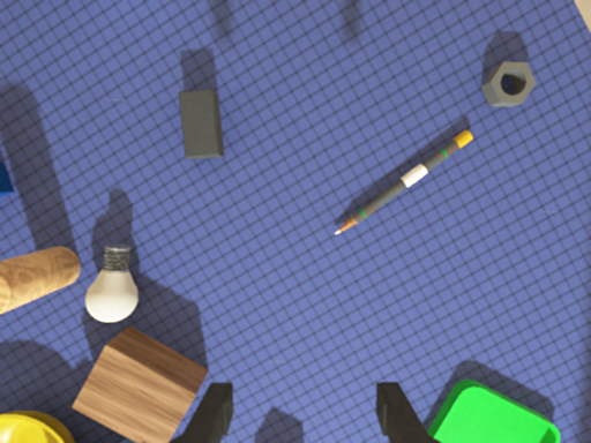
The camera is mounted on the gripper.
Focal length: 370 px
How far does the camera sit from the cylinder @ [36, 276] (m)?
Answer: 0.230m
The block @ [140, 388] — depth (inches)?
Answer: 9.8in
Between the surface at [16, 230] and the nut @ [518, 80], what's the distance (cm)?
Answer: 37.3cm
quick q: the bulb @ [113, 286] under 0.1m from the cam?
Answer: no
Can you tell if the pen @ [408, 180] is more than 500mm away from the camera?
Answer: no
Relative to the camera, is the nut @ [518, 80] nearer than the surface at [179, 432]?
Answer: yes
